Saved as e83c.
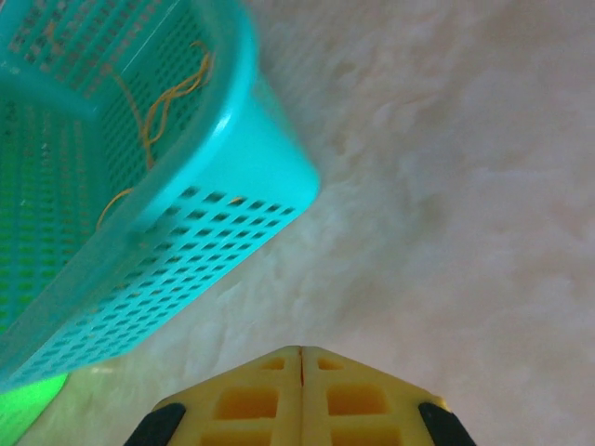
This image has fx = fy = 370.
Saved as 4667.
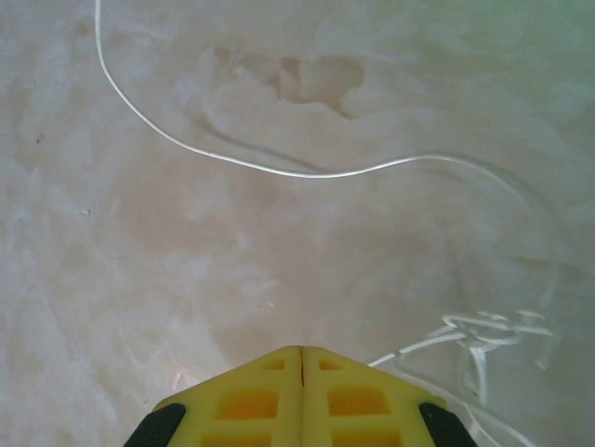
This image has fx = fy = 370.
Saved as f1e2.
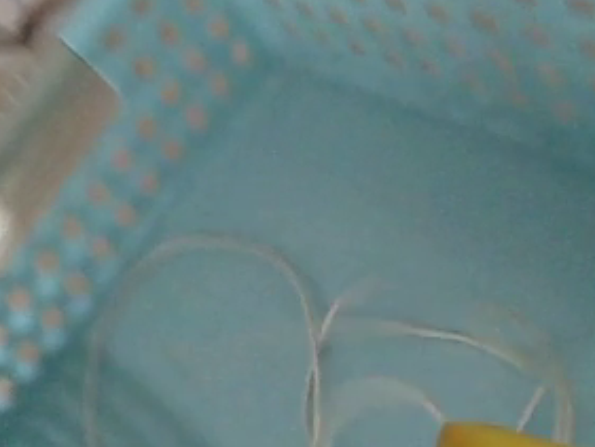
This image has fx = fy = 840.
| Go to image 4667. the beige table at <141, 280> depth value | 16.1 cm. |
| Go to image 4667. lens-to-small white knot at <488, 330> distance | 12.1 cm. |
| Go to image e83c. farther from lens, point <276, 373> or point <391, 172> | Point <391, 172>. |
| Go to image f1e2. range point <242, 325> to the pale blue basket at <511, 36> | 12.3 cm. |
